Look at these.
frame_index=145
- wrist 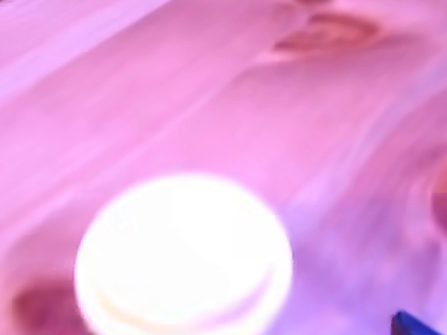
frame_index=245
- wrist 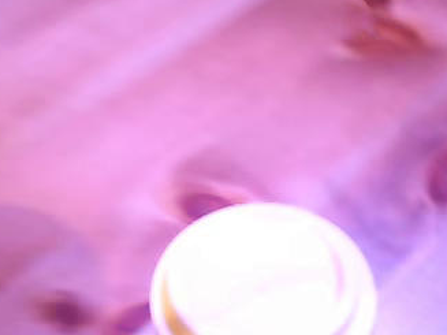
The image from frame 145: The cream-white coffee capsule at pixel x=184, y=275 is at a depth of 100 millimeters.
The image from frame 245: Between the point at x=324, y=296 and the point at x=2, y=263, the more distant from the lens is the point at x=2, y=263.
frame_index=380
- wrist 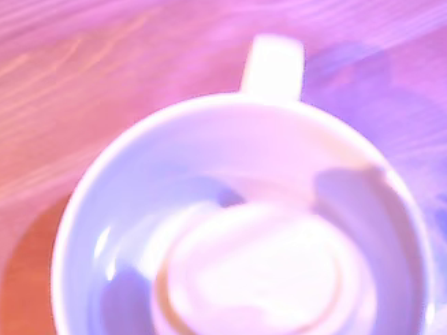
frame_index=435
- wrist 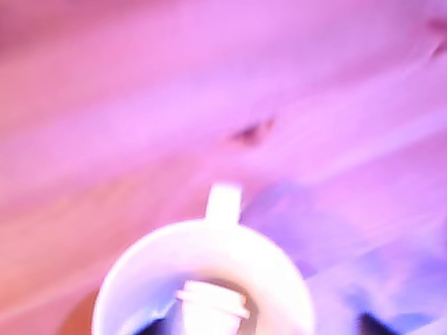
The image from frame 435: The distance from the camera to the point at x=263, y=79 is 366 millimeters.
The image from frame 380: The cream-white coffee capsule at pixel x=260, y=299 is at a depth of 90 millimeters.
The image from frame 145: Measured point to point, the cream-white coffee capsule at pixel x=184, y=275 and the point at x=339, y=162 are 85 millimeters apart.
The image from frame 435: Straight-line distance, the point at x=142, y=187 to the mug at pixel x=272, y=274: 113 millimeters.
